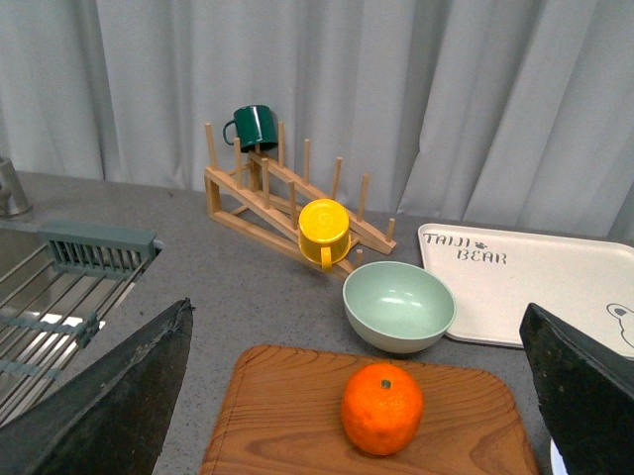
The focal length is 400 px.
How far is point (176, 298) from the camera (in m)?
0.539
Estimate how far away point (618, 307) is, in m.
0.575
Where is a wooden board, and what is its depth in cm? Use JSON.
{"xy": [278, 425], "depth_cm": 38.2}
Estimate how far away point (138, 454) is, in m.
0.076
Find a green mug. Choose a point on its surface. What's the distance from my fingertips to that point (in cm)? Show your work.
Where the fingertips would meet: at (356, 315), depth ≈ 10.2 cm
Green mug: at (254, 121), depth ≈ 69.1 cm
Ahead = object depth - fingertip depth = 69.1 - 10.2 = 58.9 cm
Right of the fingertips ≈ -12.0 cm
Down from the fingertips ≈ -23.2 cm
Total distance = √(ahead² + right² + down²) = √(58.9² + (-12.0)² + (-23.2)²) = 64.4 cm
